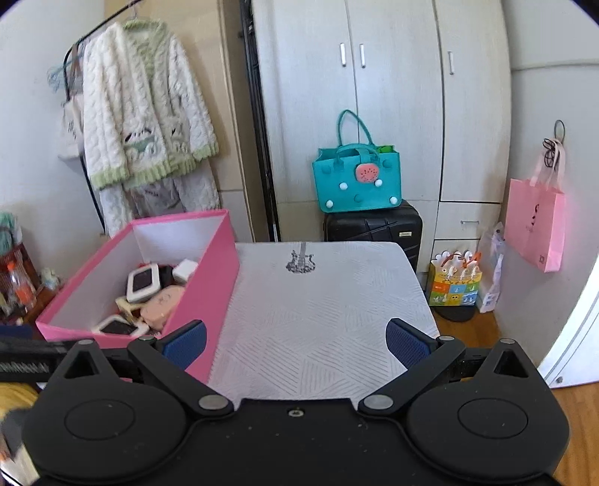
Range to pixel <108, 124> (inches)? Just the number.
26.1

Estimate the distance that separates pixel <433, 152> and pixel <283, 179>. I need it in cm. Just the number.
65.3

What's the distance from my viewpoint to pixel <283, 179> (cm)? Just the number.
114.3

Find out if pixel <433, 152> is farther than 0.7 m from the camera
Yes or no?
Yes.

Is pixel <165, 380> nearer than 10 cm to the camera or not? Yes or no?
Yes.

